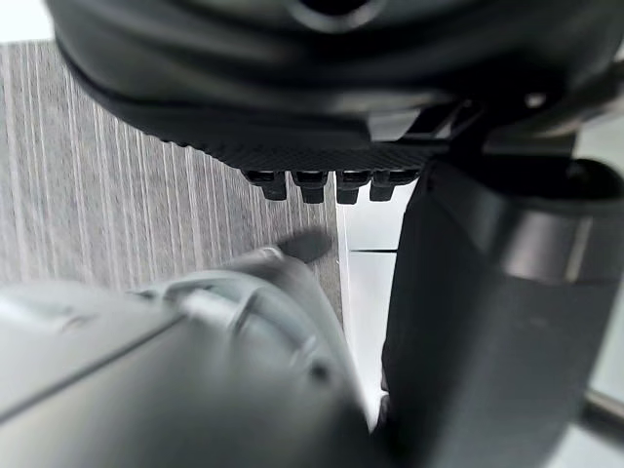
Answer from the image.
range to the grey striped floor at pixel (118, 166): 54.3 centimeters
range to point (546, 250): 3.9 centimeters
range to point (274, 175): 12.9 centimeters
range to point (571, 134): 4.7 centimeters
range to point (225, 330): 10.8 centimeters
